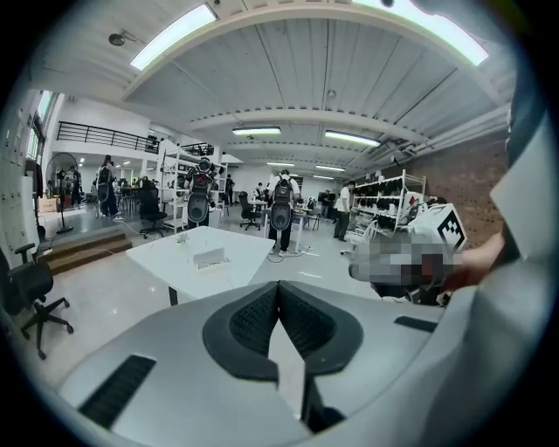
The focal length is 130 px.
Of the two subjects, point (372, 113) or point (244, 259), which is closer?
point (244, 259)

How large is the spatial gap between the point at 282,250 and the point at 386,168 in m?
4.43

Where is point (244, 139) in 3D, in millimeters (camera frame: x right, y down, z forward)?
(-1140, -2845, 4160)

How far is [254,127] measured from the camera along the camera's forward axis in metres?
2.69

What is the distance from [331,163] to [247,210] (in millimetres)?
3863

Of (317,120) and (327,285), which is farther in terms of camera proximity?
(317,120)

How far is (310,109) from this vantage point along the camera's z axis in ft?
7.11

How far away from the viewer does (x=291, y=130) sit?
326.1cm

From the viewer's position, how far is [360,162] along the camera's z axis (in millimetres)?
4461

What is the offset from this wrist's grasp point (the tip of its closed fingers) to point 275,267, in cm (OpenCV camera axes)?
(-2.2, 70.7, 188.8)

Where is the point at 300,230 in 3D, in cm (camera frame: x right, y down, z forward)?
(46.6, 20.9, 256.3)

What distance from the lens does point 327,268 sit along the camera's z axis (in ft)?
7.00

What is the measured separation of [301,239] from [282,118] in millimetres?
2955

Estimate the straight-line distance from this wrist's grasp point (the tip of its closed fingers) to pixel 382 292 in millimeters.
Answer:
201

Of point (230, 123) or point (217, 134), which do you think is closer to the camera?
point (230, 123)

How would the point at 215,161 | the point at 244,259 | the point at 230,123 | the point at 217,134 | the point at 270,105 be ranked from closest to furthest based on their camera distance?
the point at 244,259 → the point at 270,105 → the point at 230,123 → the point at 217,134 → the point at 215,161

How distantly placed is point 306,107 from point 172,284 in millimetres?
3226

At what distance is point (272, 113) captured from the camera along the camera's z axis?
2.33 metres

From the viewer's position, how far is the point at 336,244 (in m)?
3.42

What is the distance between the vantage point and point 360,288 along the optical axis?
1.59 m

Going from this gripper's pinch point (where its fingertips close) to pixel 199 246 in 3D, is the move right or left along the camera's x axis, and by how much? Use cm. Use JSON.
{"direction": "left", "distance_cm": 48.5}

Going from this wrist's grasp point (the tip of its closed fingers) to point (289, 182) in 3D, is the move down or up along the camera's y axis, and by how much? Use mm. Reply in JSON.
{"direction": "up", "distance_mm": 701}

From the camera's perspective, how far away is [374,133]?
7.755 ft

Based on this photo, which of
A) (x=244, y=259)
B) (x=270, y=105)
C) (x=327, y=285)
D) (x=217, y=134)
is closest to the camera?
(x=244, y=259)

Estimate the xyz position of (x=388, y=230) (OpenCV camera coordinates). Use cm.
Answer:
(266.9, 25.3, 257.8)

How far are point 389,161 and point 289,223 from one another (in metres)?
3.91

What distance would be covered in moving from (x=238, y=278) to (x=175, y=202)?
3.04 metres
